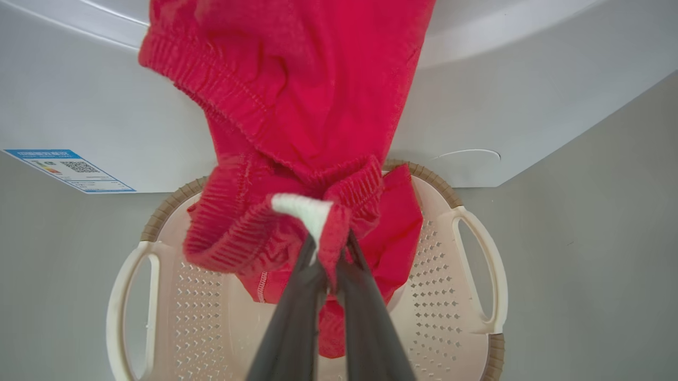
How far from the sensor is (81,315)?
0.985ft

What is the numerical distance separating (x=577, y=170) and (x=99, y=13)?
25.88 inches

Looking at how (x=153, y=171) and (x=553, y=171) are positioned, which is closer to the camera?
(x=153, y=171)

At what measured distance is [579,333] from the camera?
0.343m

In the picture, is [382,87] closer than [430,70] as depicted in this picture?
Yes

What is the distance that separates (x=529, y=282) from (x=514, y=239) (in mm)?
63

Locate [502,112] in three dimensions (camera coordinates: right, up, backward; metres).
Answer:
(0.146, 0.064, -0.226)

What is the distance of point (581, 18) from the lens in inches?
5.58

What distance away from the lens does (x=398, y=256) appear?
27.4cm

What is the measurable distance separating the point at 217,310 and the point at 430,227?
26.1cm

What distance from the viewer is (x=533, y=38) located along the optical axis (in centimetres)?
15.5

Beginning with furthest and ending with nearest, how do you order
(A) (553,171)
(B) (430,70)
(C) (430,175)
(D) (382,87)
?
(A) (553,171), (C) (430,175), (B) (430,70), (D) (382,87)

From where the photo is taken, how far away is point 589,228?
0.409 metres

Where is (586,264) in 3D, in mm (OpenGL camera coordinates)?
(386, -124, -384)

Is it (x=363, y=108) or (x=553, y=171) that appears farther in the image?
(x=553, y=171)

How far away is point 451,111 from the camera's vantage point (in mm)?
220

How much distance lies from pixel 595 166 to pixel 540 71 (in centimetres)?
44.0

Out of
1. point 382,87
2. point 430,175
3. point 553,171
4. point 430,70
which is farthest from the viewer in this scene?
point 553,171

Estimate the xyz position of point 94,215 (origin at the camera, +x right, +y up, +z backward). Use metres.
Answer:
(-0.335, -0.042, -0.346)

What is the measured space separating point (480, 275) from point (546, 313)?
106mm

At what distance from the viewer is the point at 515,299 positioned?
0.355 meters

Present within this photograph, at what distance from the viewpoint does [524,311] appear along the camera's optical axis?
34.9cm
